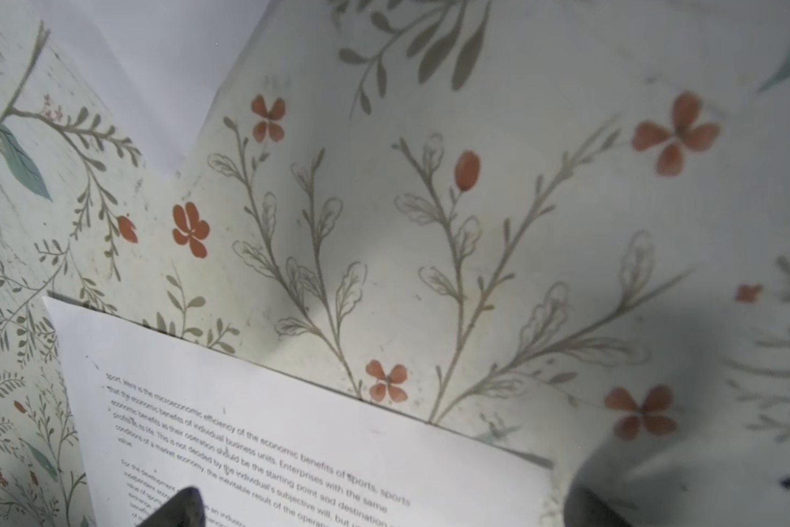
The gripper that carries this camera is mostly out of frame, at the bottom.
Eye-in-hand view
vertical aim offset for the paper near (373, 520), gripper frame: 3.0 centimetres down
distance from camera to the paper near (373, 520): 12.3 centimetres
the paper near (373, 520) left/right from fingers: 0.3 centimetres to the left
